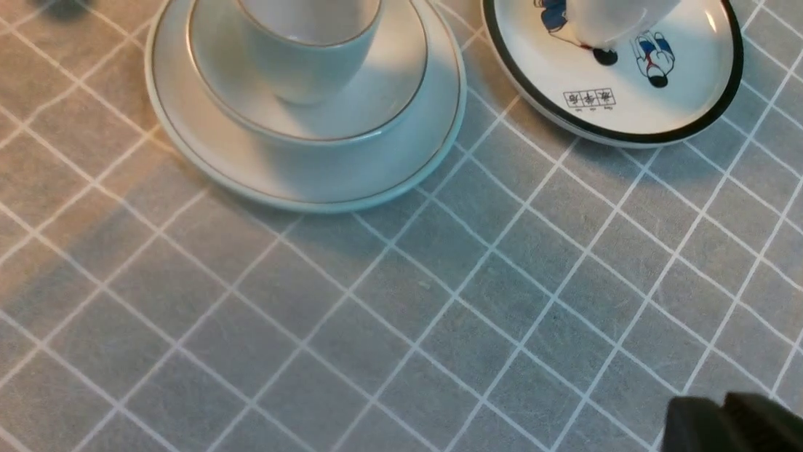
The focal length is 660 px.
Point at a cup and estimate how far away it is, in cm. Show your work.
Position in the image: (305, 35)
Edges: (247, 52), (367, 52)
Size in pixels = 367 - 247 = 120 px
Physical size ≈ 5.9 cm
Distance from the camera = focal length × physical size / size in pixels = 660 × 5.9 / 120 = 32.5 cm
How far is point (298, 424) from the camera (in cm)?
34.6
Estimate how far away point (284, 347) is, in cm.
35.5
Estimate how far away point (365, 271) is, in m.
0.379
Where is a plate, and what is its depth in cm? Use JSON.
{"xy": [635, 95], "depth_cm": 45.7}
